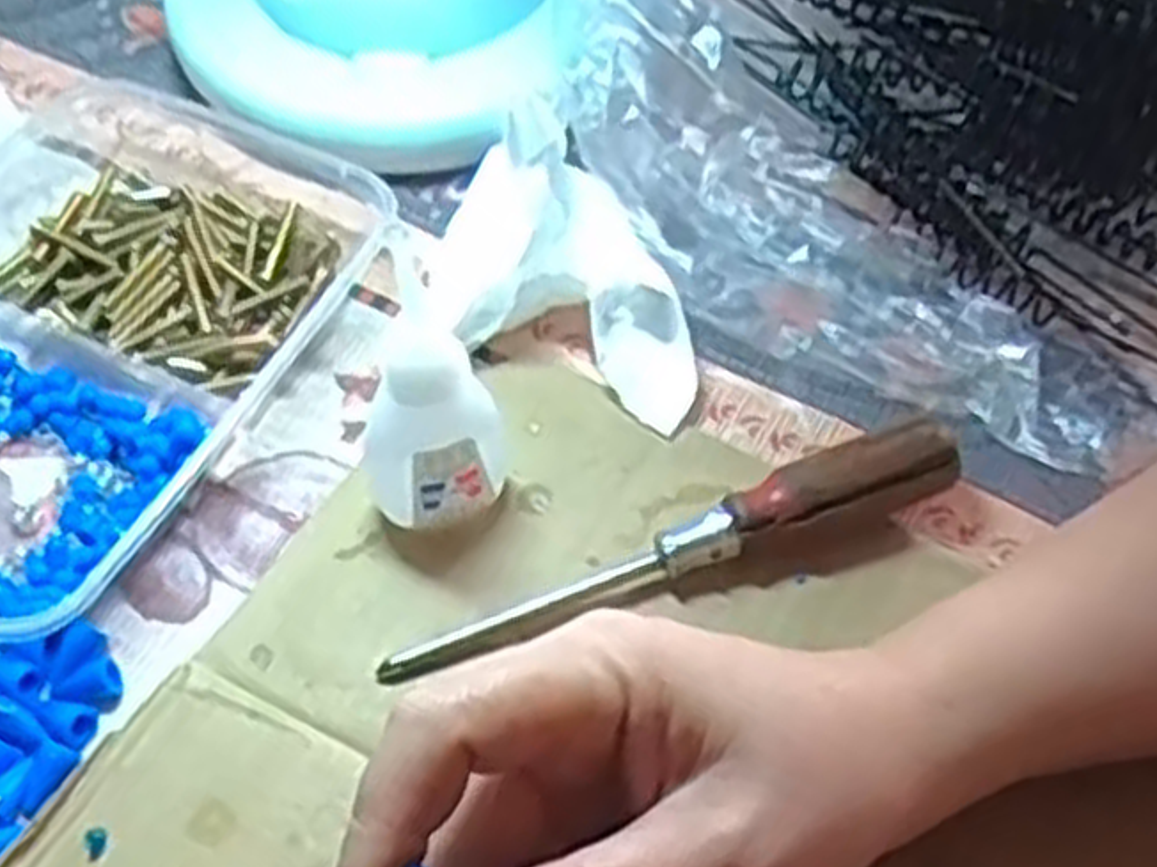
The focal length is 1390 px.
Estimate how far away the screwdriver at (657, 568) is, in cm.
35.2
